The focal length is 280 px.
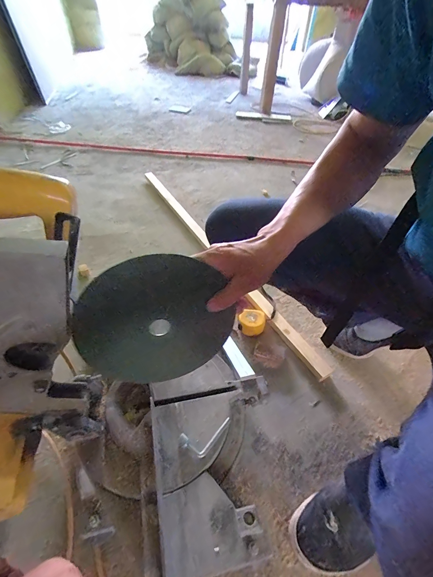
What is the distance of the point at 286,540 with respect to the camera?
466 mm

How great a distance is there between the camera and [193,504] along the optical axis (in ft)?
1.32

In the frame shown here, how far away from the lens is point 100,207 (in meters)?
1.13

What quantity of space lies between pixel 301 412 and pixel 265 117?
2.07m

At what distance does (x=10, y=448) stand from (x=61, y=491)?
0.635 feet

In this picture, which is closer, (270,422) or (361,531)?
(361,531)

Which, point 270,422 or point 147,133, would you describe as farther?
point 147,133

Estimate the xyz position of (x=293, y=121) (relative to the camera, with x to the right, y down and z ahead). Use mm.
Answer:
(555, -1203, 2039)

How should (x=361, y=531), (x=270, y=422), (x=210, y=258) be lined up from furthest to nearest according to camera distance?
1. (x=270, y=422)
2. (x=361, y=531)
3. (x=210, y=258)

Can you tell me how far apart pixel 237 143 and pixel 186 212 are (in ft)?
2.73

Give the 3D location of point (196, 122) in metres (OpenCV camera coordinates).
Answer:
(-0.139, -1.150, 1.964)

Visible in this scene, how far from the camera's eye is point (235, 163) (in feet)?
4.85

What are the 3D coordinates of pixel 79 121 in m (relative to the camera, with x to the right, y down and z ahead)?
(-0.931, -1.136, 1.930)

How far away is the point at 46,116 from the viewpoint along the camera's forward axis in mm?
2010

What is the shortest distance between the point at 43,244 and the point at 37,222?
8.0 cm

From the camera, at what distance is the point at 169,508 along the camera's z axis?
394 mm

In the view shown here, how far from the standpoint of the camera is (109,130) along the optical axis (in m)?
1.84

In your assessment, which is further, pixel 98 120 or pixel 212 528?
pixel 98 120

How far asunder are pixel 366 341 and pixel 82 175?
4.656 feet

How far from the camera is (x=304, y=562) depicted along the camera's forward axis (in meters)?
0.44

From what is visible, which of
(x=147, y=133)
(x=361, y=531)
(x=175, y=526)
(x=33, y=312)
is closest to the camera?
(x=33, y=312)

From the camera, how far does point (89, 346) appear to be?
0.33 m

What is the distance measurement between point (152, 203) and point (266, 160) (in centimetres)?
67.8
